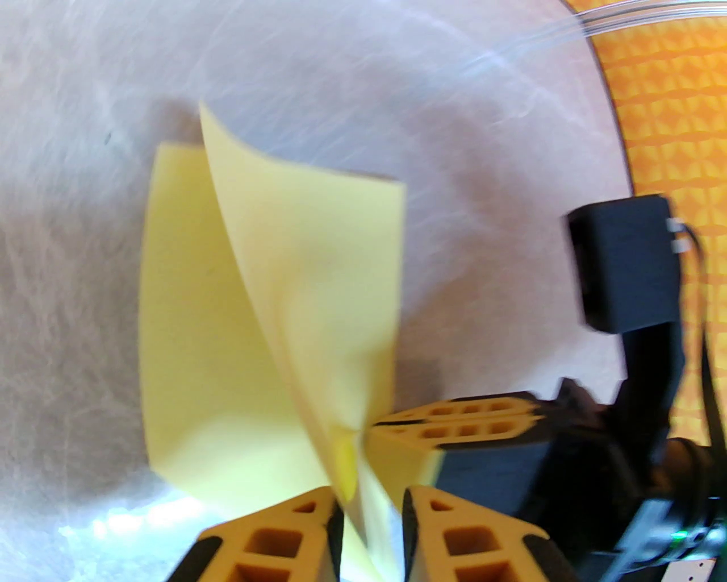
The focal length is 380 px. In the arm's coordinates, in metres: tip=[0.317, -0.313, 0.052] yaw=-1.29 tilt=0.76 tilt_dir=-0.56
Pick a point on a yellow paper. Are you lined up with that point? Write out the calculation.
Yellow paper: at (225, 433)
Where the gripper would land, going straight down: (272, 437)
Gap right in the image ≈ -0.017 m
Gap up in the image ≈ 0.004 m
Image right, in the arm's axes = (cos(yaw), sin(yaw)) = (cos(-1.29), sin(-1.29)) = (0.277, -0.961)
Image up, in the arm's axes = (-sin(yaw), cos(yaw)) = (0.961, 0.277)
Move = gap right × image right + gap up × image up = -0.017 × (0.277, -0.961) + 0.004 × (0.961, 0.277) = (-0.001, 0.017) m
New position = tip + move = (0.317, -0.313) + (-0.001, 0.017) = (0.316, -0.296) m
Distance to move = √((-0.001)² + 0.017²) = 0.017 m
Lined up (within 0.02 m)? 0.017 < 0.02, so yes
